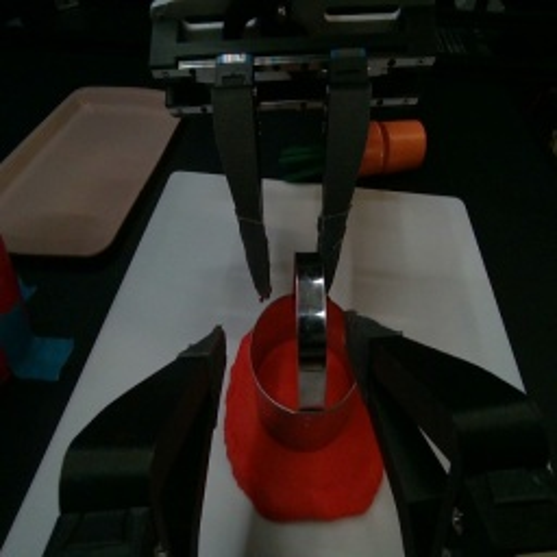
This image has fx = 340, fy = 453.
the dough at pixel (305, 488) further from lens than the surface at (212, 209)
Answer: No.
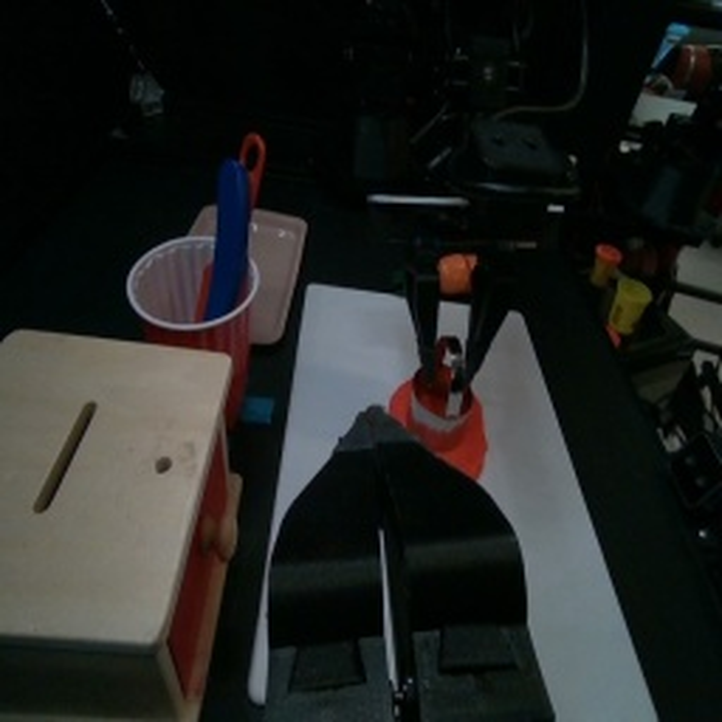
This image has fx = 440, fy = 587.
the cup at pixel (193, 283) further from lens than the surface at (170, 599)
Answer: Yes.
